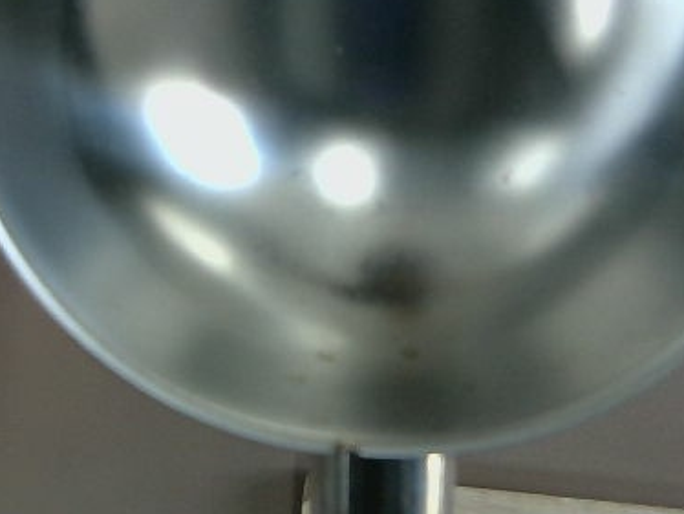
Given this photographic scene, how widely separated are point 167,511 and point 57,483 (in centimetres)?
4.8

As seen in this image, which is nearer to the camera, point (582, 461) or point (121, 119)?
point (121, 119)

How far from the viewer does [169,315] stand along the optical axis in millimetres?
114

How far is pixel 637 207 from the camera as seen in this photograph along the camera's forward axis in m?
0.126

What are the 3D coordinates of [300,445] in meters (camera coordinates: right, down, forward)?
(-0.005, 0.022, 0.103)

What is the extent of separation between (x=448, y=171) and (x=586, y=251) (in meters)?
0.023

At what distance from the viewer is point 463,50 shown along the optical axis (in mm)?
131

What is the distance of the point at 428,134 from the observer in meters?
0.133

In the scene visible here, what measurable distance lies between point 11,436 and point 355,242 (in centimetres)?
27.2

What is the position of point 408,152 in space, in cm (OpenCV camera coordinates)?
(1.0, -1.6, 13.3)

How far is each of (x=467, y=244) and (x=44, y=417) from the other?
0.869 ft

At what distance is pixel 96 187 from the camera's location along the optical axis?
120mm

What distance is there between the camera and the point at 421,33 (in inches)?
5.18

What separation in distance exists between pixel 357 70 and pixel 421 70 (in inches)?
0.40

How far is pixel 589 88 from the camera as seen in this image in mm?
129

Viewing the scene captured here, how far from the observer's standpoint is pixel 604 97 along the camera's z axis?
128 mm

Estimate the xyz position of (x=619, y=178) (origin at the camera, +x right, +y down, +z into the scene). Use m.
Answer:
(0.041, -0.012, 0.127)

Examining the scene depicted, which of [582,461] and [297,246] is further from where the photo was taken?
[582,461]

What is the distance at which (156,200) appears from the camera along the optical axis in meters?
0.124
